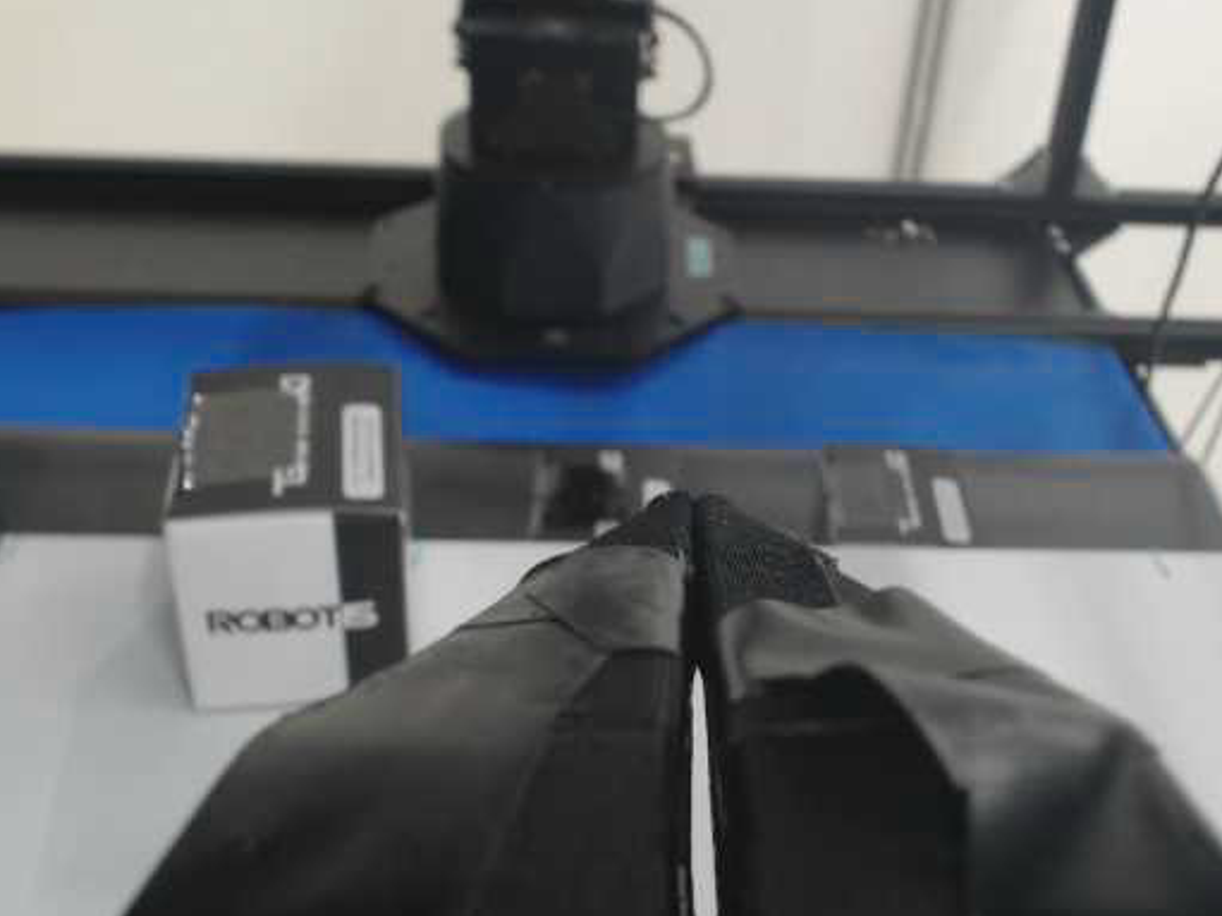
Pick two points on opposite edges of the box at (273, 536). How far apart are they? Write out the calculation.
Actual size ~ 5.1 cm
Opposite edges: (166, 541), (408, 530)
Size in pixels = sqrt((408 - 166)**2 + (541 - 530)**2) = 242 px
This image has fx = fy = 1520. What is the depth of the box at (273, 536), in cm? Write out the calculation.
Distance = focal length * actual size / size in pixels = 1520 * 5.1 / 242 = 32.0 cm
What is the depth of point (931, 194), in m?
1.018
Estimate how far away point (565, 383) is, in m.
0.799
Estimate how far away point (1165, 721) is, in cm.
37.7
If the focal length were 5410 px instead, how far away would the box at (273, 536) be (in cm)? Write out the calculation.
Distance = focal length * actual size / size in pixels = 5410 * 5.1 / 242 = 114.0 cm
